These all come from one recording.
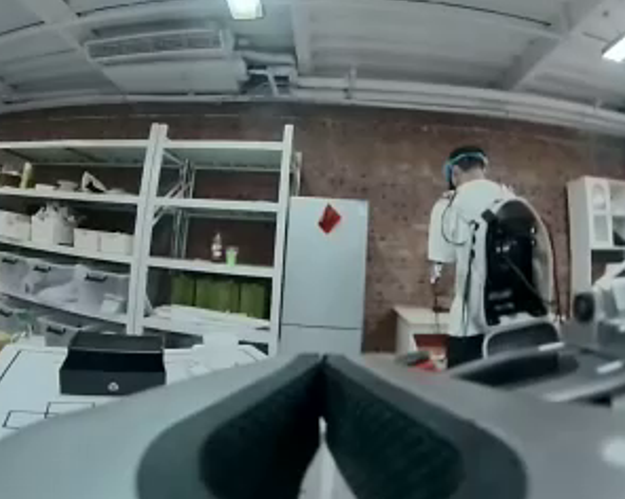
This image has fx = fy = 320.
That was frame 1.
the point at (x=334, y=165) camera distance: 9.1 ft
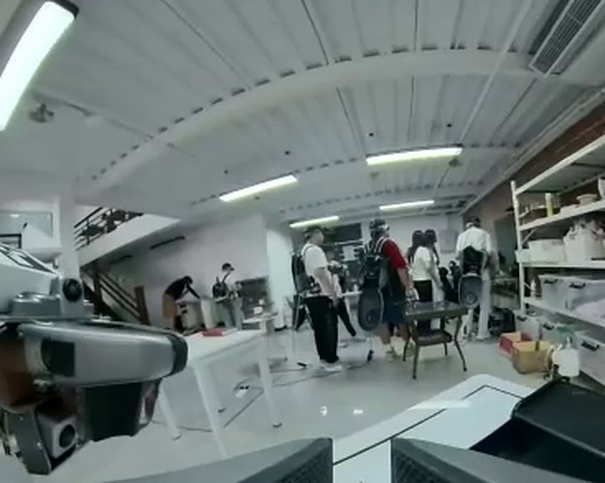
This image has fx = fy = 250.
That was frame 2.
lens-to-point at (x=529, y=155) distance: 9.1 ft
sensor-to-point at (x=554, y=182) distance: 6.0 ft
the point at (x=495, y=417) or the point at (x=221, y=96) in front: the point at (x=495, y=417)
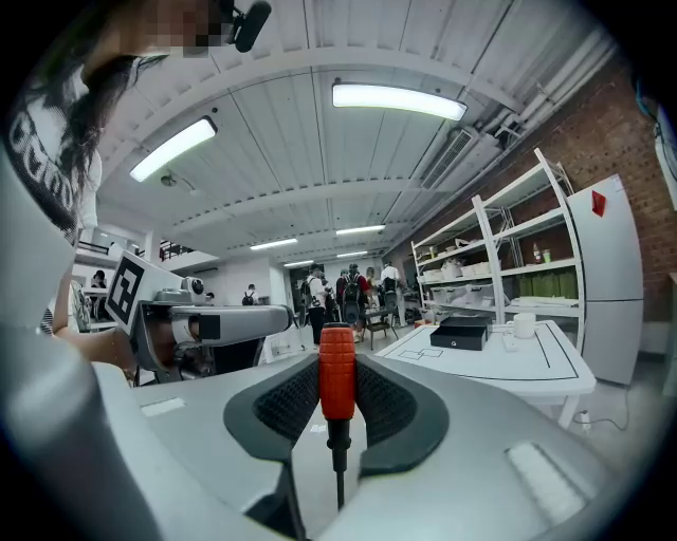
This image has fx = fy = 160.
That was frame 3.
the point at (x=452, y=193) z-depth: 8.3 ft
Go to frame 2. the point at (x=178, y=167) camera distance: 11.8 ft
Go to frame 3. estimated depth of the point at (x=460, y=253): 7.1 ft
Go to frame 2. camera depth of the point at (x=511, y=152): 10.6 ft
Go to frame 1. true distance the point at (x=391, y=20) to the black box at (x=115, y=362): 8.8 ft
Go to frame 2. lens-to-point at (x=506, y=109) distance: 8.0 ft
